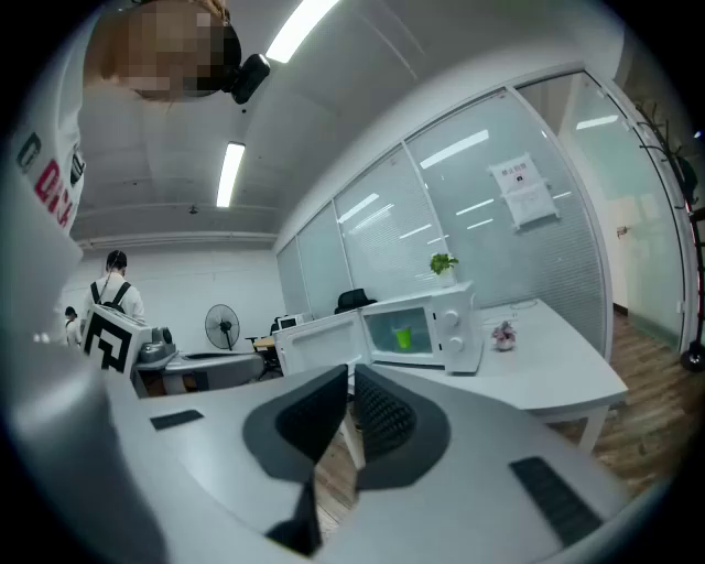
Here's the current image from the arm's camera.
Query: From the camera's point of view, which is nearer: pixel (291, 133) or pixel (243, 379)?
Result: Pixel (243, 379).
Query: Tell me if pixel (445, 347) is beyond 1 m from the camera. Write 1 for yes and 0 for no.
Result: 0
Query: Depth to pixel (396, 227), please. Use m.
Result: 1.46 m.
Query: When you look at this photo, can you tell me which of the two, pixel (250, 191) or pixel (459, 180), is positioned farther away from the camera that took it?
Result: Pixel (250, 191).
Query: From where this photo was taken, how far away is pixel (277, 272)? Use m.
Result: 3.45 m.
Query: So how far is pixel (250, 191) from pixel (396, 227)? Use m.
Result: 3.07 m.
